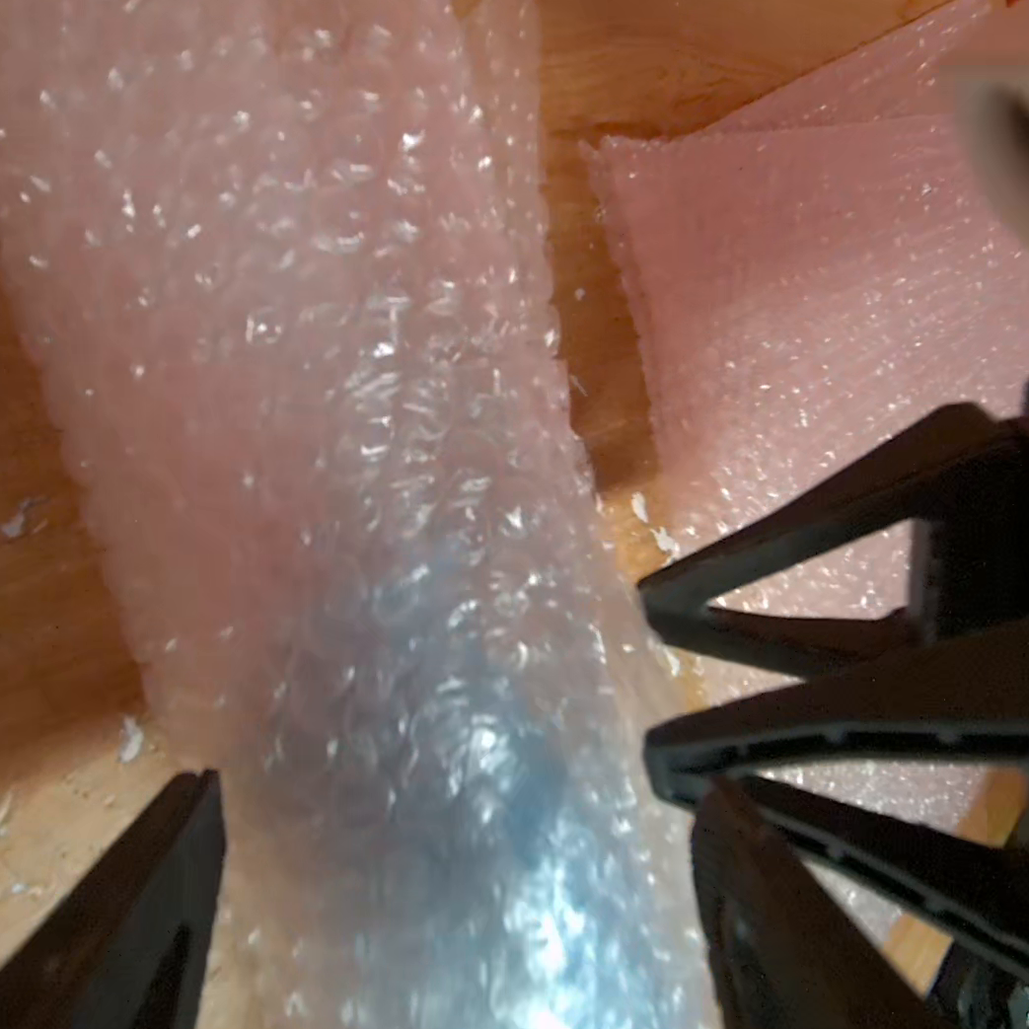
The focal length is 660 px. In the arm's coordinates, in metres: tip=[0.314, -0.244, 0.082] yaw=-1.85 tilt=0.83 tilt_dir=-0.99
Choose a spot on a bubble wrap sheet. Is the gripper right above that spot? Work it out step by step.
Bubble wrap sheet: at (841, 297)
Spot straight below the gripper: (303, 713)
Gap right in the image ≈ 0.232 m
Gap up in the image ≈ 0.127 m
Image right, in the arm's axes = (cos(yaw), sin(yaw)) = (cos(-1.85), sin(-1.85)) = (-0.276, -0.961)
Image up, in the arm's axes = (-sin(yaw), cos(yaw)) = (0.961, -0.276)
Move = gap right · image right + gap up · image up = 0.232 · (-0.276, -0.961) + 0.127 · (0.961, -0.276) = (0.058, -0.258) m
Goal = tip + move = (0.314, -0.244) + (0.058, -0.258) = (0.372, -0.502) m
Length of the move = √(0.058² + (-0.258)²) = 0.264 m
Lined up (within 0.02 m)? 0.264 ≥ 0.02, so no
